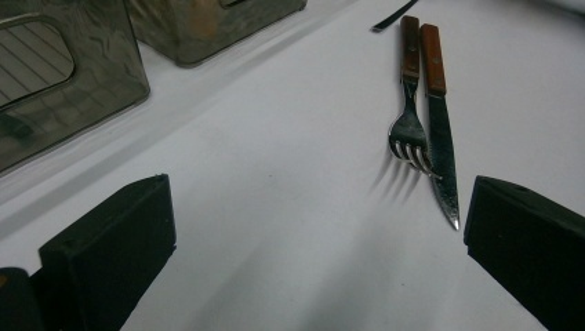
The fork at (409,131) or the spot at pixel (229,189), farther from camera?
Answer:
The fork at (409,131).
